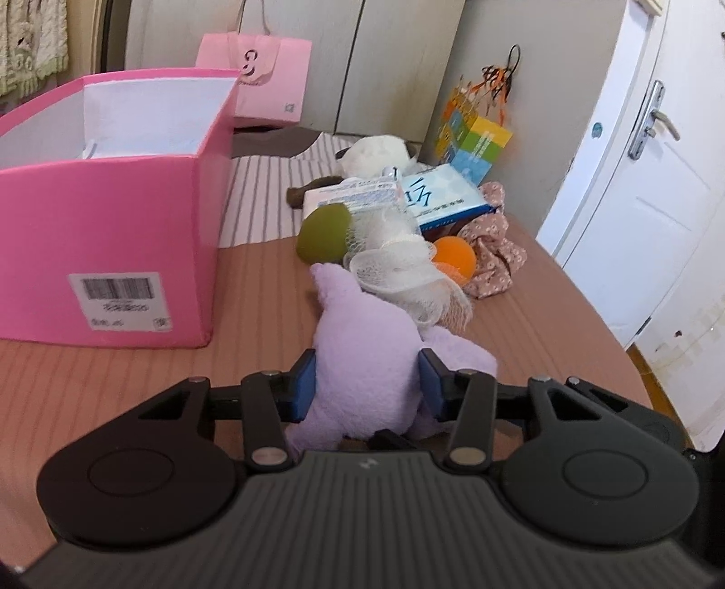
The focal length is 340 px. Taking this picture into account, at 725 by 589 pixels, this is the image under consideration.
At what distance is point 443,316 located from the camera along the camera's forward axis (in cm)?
21.0

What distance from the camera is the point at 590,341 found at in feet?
0.867

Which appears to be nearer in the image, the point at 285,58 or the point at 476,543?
the point at 476,543

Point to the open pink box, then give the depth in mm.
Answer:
[113,235], 107 mm

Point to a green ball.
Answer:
(324, 234)

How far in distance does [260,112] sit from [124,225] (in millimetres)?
811

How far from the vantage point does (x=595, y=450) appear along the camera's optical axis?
0.053 metres

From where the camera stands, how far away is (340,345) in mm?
136

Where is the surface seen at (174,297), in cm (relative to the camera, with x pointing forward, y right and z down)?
(13.8, -8.8, 0.8)

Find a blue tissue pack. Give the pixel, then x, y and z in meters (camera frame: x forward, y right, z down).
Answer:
(442, 197), at (0.282, 0.065, -0.070)

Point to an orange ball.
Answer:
[455,258]

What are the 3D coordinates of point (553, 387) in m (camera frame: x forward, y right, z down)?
(0.085, 0.055, 0.032)

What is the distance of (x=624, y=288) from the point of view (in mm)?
900

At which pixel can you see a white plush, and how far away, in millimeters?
(378, 154), 305 millimeters

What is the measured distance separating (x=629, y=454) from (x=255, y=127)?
971 mm

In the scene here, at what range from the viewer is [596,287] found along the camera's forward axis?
867mm

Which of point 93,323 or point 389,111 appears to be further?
point 389,111

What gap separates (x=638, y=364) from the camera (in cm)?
117.1

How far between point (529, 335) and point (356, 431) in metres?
0.180

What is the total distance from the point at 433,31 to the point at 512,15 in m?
0.291

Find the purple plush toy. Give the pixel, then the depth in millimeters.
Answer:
(362, 344), 136 millimeters

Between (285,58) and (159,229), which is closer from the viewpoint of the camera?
(159,229)

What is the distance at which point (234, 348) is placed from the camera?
0.177 metres
